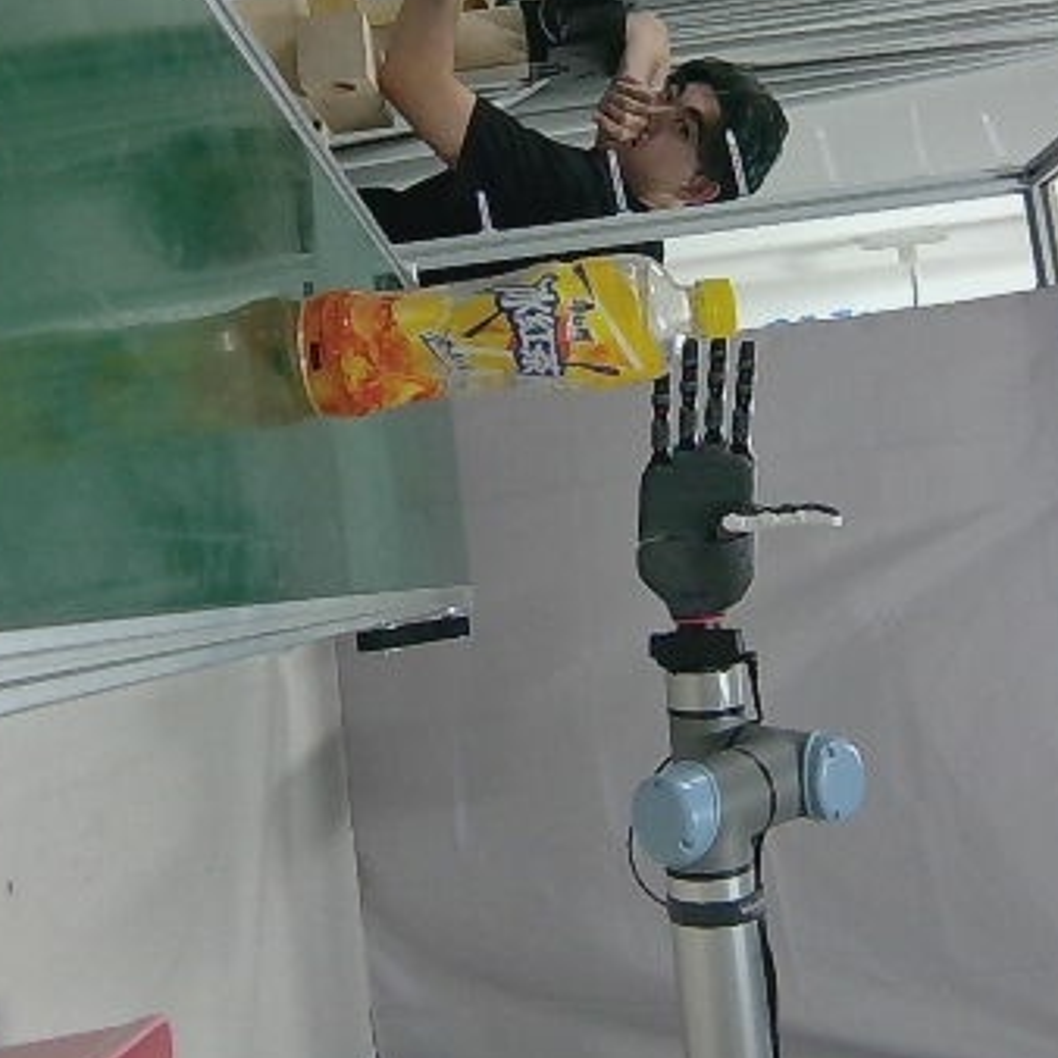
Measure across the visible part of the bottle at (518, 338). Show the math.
Actual size ~ 6.0 cm
Endpoints: (510, 272), (524, 387)
Size in pixels = sqrt((524 - 510)**2 + (387 - 272)**2) = 116 px
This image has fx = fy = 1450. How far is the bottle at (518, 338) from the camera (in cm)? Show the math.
Depth = focal length * actual size / size in pixels = 1450 * 6.0 / 116 = 75.0 cm
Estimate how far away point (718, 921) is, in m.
1.18
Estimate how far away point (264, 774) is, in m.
1.32
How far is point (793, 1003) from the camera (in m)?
1.62
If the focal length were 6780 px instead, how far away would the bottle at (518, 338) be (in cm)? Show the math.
Depth = focal length * actual size / size in pixels = 6780 * 6.0 / 116 = 350.7 cm
